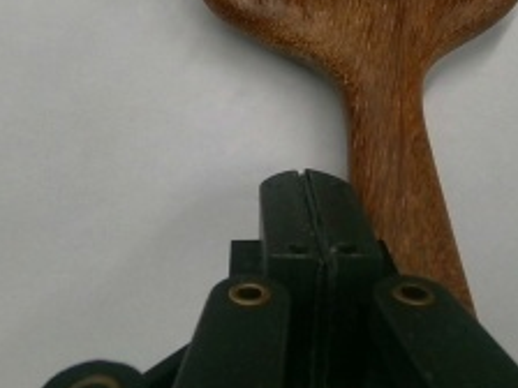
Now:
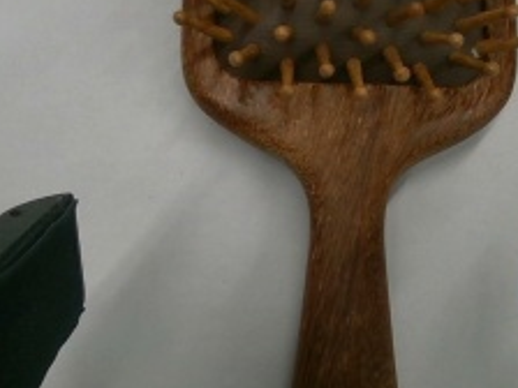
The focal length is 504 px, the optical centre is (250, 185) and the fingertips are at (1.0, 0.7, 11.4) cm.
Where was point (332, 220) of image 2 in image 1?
[371, 105]
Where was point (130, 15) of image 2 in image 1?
out of view
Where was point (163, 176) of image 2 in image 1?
[179, 99]
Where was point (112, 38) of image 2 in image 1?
out of view
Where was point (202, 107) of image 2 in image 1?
[217, 12]
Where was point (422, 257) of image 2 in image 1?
[461, 154]
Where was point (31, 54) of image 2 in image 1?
out of view
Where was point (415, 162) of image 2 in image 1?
[444, 51]
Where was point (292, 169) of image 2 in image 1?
[319, 66]
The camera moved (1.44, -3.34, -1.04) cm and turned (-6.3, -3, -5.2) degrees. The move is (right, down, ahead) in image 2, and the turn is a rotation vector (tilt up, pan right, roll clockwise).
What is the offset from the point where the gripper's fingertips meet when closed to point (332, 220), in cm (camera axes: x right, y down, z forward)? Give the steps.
Match in image 1: (371, 105)
Lens distortion: small
With the camera's turn undone = (371, 105) rotated by (6.3, 3, 5.2) degrees = (412, 58)
Disparity in y = 58 − 220 = -162 px
Pixels from centre = 58 − 185 = -127 px
Depth = (focal length × move down − pixels from centre × move ahead) ÷ disparity = (504 × (-3.34) − (-127) × (-1.04)) ÷ (-162) = (-1683.36 − 132.08) ÷ (-162) = -1815.44 ÷ (-162) = 11.2 cm
Right of the camera = (x − centre x) × depth ÷ focal length = (332 − 250) × 11.2 ÷ 504 = 1.8 cm
Down from the camera = (y − centre y) × depth ÷ focal length = (220 − 185) × 11.2 ÷ 504 = 0.8 cm
From the fingertips = (right, down, depth) − fingertips = (1.8, 0.8, 11.2) − (1.0, 0.7, 11.4) = (0.8, 0.1, -0.2) cm
Would the fingertips close on that exact spot? yes
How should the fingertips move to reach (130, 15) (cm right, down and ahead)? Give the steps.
Match in image 1: out of view, so can't triangulate
Estimated depth ≈ 13.9 cm
Right of the camera = (x − centre x) × depth ÷ focal length = (130 − 250) × 13.9 ÷ 504 = -3.3 cm
Down from the camera = (y − centre y) × depth ÷ focal length = (15 − 185) × 13.9 ÷ 504 = -4.7 cm
From the fingertips = (right, down, depth) − fingertips = (-3.3, -4.7, 13.9) − (1.0, 0.7, 11.4) = (-4.3, -5.4, 2.5) cm
Would the fingertips close on that exact spot? no
